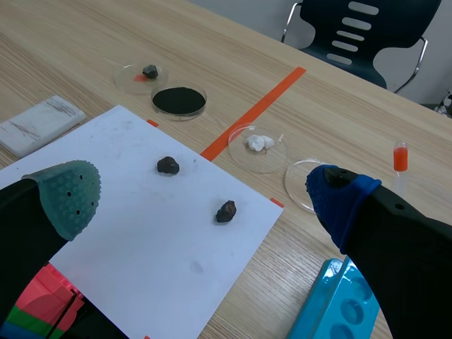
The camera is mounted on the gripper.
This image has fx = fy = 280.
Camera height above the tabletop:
30.0cm.
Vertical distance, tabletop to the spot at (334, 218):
21.5cm.
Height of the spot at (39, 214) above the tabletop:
21.9cm.
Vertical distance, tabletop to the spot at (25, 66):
0.0cm.
